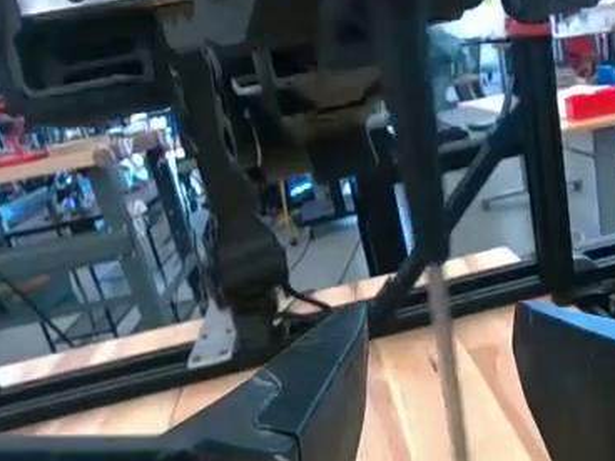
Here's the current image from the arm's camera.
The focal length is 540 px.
the surface at (388, 421) or the surface at (333, 164) in front: the surface at (333, 164)
the surface at (527, 266) or the surface at (119, 181) in front: the surface at (527, 266)
the surface at (181, 304) or the surface at (497, 222) in front: the surface at (181, 304)
the surface at (326, 436) depth from viewpoint: 7.0 cm
the surface at (326, 436) → the surface at (388, 421) length: 44.1 cm
